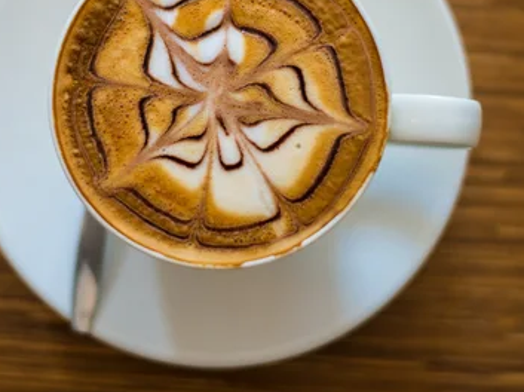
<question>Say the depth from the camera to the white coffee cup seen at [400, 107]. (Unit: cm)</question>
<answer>Approx. 35.5 cm</answer>
